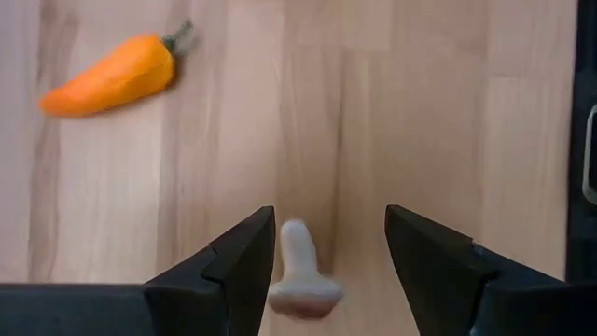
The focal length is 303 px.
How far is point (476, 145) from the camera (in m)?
0.134
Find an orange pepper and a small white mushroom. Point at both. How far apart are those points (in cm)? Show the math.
Orange pepper: pixel (113, 76), depth ≈ 10.6 cm
Small white mushroom: pixel (300, 274), depth ≈ 11.5 cm
Difference in the image plane ≈ 9.9 cm
Depth difference = 11.5 − 10.6 = 0.9 cm
Total distance = √(difference in the image plane² + depth difference²) = √(9.9² + 0.9²) = 9.9 cm
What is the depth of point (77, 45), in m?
0.116
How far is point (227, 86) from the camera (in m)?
0.122
